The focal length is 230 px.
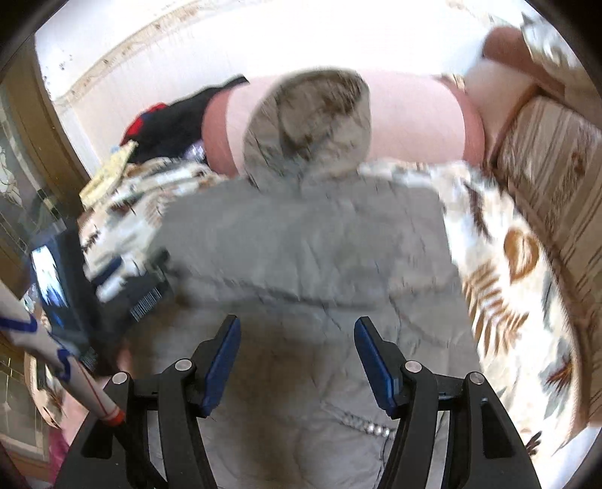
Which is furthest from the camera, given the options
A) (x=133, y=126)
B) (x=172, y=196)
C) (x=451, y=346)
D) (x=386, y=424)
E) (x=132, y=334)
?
(x=133, y=126)

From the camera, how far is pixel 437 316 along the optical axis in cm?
24.9

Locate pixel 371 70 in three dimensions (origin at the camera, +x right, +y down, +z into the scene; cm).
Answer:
(22.4, -57.3, 49.8)

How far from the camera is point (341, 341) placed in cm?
26.1

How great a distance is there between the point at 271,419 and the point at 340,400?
0.08 meters

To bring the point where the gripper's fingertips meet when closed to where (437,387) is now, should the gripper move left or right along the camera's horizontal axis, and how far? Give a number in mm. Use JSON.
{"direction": "right", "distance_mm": 45}

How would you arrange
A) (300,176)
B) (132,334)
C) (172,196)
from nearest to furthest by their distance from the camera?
(132,334), (300,176), (172,196)

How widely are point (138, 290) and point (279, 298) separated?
0.17m

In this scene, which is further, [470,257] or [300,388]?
[470,257]

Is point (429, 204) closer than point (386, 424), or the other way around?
point (386, 424)

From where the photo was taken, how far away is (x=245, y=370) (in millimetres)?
249

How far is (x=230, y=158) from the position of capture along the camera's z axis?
0.55 metres

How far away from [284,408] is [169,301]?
0.23 m

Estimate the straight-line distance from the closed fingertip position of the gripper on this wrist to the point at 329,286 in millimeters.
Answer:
140

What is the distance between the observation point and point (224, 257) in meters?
0.30

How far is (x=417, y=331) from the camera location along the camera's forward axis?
246 millimetres

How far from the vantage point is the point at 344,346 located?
0.840 ft

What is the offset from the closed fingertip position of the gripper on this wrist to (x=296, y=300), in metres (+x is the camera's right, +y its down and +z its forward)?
(-0.003, 0.016, 0.170)

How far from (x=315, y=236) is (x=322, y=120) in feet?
1.03

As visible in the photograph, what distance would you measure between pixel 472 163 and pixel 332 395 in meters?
0.67

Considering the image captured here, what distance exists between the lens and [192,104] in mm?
568

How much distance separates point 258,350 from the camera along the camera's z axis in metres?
0.27

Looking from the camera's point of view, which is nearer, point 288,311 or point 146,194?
point 288,311

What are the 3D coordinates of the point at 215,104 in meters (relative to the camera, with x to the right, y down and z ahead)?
(-0.232, -0.441, 0.518)

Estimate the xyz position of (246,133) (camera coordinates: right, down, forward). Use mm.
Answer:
(-108, -266, 425)

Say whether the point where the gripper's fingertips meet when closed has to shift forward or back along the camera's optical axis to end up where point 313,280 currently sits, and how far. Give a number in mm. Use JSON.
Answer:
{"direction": "forward", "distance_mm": 143}

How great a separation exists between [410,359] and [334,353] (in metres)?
0.09
